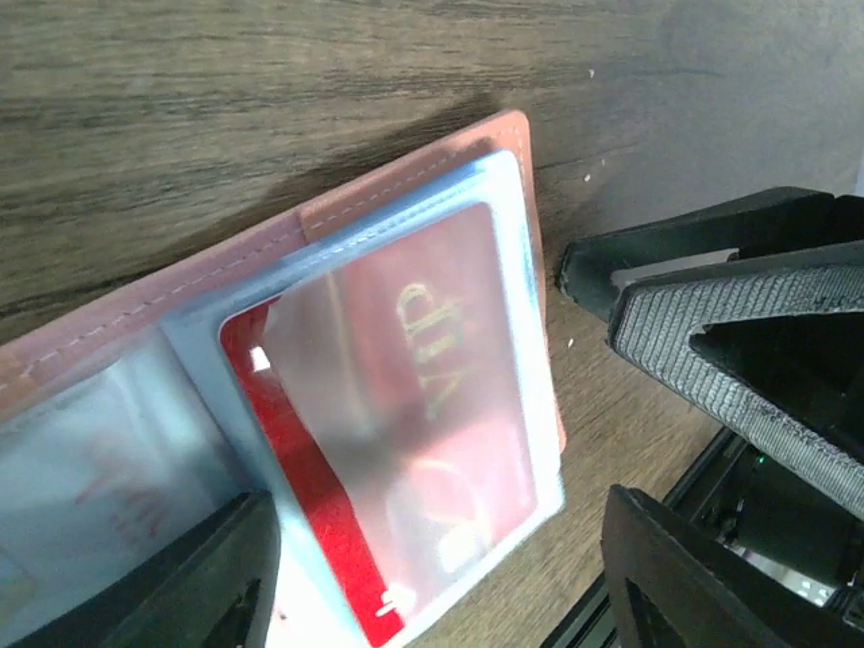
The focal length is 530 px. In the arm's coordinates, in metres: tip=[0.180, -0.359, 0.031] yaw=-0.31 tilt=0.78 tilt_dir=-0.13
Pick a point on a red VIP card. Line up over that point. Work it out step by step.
Red VIP card: pixel (375, 371)
Spot straight below the gripper: (397, 493)
Offset right in the image ≈ -0.003 m
Offset up in the image ≈ 0.026 m
Image right, in the arm's axes = (cos(yaw), sin(yaw)) = (cos(-0.31), sin(-0.31)) = (0.952, -0.305)
Image up, in the arm's axes = (-sin(yaw), cos(yaw)) = (0.305, 0.952)
Move = offset right · image right + offset up · image up = -0.003 · (0.952, -0.305) + 0.026 · (0.305, 0.952) = (0.005, 0.026) m
New position = tip + move = (0.180, -0.359) + (0.005, 0.026) = (0.185, -0.333) m
Length of the move = √(0.005² + 0.026²) = 0.026 m
Already lined up (within 0.02 m)? 0.026 ≥ 0.02, so no
